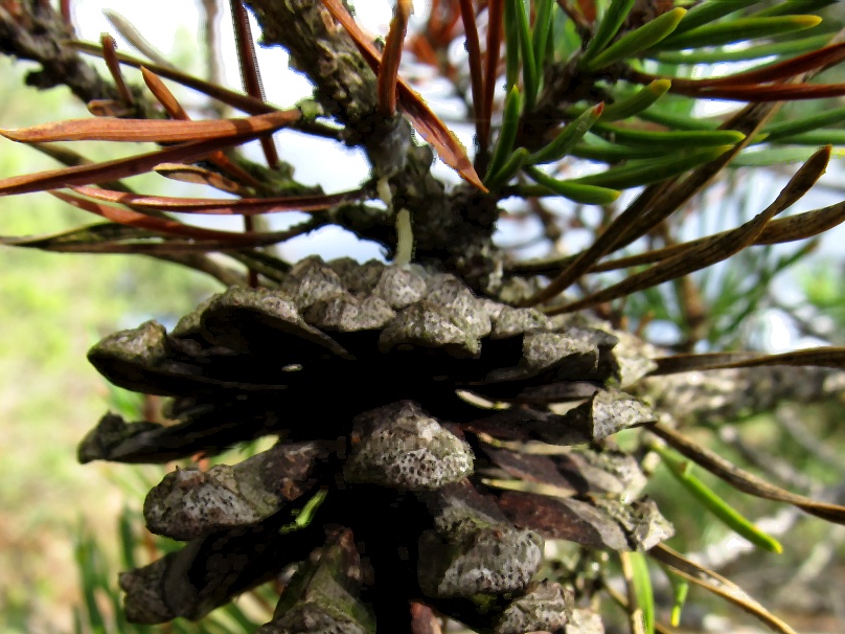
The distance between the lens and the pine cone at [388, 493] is 62 mm.
